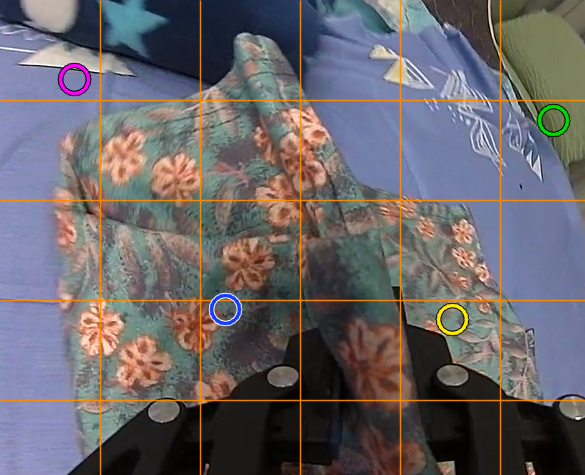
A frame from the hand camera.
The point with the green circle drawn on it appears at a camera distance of 850 millimeters.
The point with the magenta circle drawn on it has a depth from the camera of 216 millimeters.
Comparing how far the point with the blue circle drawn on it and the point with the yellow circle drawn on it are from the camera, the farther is the point with the yellow circle drawn on it.
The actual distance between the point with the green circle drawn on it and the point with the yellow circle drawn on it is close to 916 millimeters.
